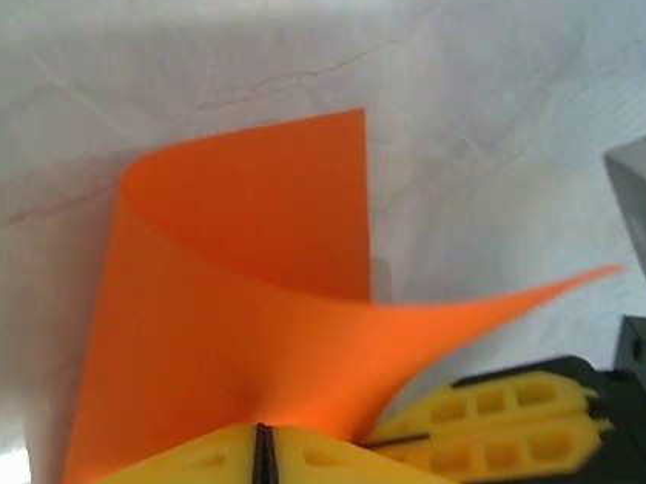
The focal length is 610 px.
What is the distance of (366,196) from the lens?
0.157 metres

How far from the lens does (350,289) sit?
159 millimetres

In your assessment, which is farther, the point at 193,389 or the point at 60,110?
the point at 193,389

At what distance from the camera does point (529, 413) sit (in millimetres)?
161

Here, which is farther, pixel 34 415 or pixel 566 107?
pixel 566 107

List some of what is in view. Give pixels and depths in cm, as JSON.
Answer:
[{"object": "sheet", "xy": [238, 319], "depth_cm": 12.1}]

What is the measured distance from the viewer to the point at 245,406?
12.5 cm

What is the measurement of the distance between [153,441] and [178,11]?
7.9 centimetres

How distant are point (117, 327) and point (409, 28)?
108 millimetres

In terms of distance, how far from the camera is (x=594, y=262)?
314mm

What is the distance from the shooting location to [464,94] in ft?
0.619

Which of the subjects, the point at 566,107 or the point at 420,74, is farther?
the point at 566,107

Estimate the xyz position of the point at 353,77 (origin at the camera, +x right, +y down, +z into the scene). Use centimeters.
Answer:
(0.7, -4.0, 14.7)

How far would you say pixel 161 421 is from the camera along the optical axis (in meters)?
0.111

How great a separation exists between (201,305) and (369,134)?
67 mm

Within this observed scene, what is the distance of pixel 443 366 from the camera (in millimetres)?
207

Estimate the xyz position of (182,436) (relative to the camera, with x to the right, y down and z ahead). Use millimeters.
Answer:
(-27, 38, 115)

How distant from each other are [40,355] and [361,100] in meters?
0.095
